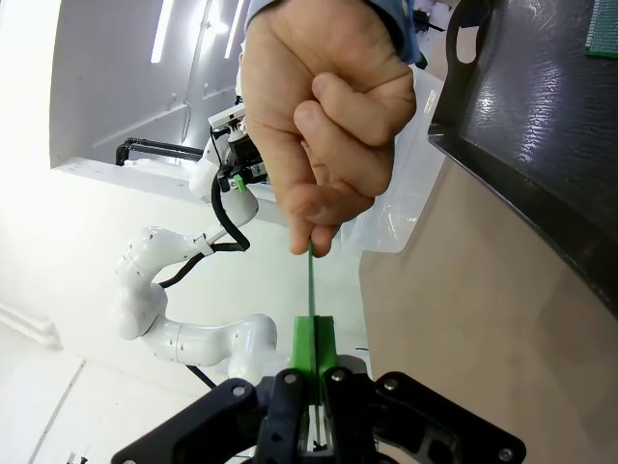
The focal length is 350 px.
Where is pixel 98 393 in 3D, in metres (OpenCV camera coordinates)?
(-1.900, 1.383, 2.496)

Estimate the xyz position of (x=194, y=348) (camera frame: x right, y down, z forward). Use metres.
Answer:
(-0.291, 0.274, 0.816)

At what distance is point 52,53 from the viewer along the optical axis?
137.3 cm

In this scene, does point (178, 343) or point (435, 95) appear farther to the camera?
point (178, 343)

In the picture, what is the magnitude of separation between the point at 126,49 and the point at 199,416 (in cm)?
295.1

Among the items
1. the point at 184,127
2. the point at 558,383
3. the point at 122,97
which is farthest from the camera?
the point at 184,127

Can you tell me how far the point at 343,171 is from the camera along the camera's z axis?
178 mm

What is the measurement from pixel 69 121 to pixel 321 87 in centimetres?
236.5

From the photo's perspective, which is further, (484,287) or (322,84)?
(484,287)

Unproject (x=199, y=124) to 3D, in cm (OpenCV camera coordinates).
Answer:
(-157.4, -163.9, 460.7)

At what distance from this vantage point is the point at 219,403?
3.74 inches

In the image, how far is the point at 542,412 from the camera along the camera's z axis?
19.5 centimetres

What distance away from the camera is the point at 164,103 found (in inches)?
128.39

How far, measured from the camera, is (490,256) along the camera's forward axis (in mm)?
332

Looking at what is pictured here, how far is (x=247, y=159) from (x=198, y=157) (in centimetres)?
166.0

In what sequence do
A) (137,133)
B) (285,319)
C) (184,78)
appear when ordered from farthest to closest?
(184,78), (137,133), (285,319)

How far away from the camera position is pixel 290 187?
0.19 m

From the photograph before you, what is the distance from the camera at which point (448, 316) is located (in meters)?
0.39

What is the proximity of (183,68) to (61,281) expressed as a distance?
263.0cm

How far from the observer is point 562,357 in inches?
7.72

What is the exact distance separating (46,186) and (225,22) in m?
3.68

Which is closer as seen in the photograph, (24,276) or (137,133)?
(24,276)

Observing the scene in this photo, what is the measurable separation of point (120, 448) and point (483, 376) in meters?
3.00
